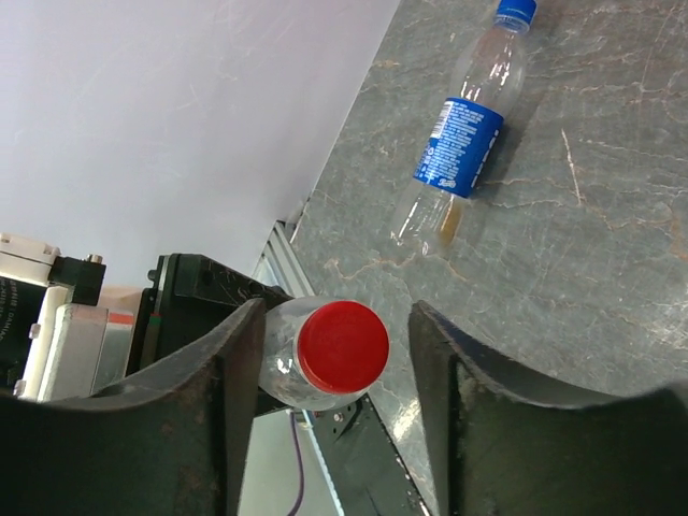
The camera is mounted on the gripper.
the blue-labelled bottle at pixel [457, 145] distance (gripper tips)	0.260 metres
